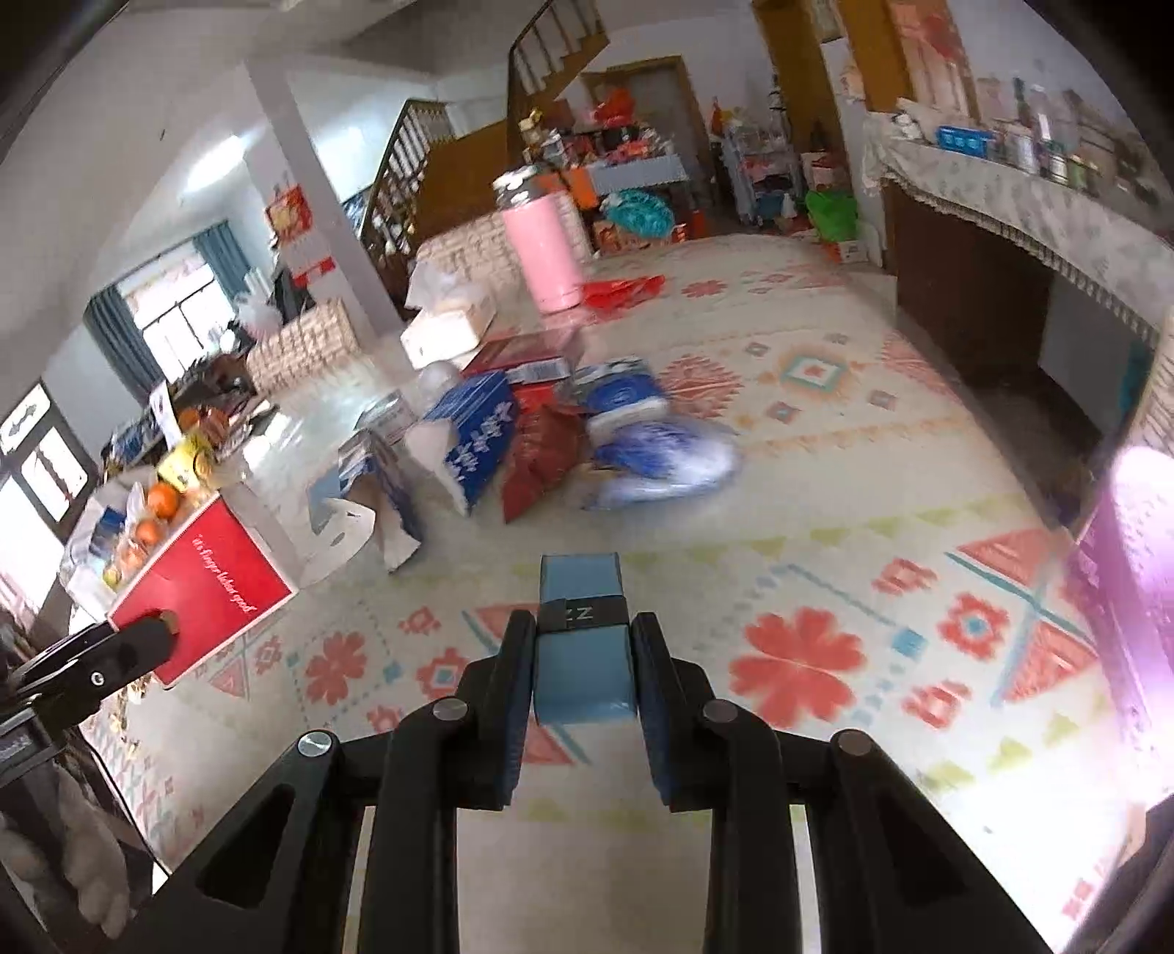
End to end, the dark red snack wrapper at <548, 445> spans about 6.2 cm.
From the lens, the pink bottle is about 43.2 cm away.
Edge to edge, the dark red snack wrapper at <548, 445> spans 3.5 cm.
